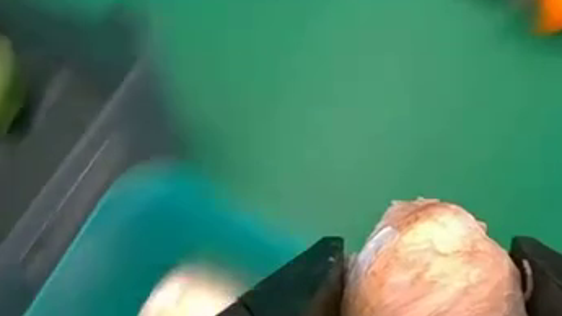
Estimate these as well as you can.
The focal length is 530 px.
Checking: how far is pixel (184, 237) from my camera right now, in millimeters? about 236 mm
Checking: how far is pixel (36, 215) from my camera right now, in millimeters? about 257 mm
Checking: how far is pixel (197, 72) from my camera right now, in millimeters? about 276 mm
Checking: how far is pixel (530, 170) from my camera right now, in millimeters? about 244 mm
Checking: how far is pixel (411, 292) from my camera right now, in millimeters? about 85 mm
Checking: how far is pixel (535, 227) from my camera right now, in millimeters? about 235 mm
